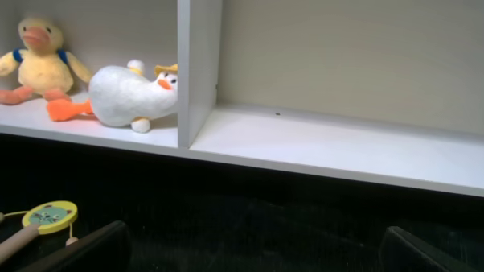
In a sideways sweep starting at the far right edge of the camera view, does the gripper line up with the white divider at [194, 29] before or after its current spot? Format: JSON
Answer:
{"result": "after"}
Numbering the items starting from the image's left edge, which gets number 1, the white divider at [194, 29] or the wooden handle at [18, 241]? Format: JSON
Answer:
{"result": "the wooden handle"}
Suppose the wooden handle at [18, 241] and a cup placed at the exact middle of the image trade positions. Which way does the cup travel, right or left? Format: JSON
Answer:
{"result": "left"}
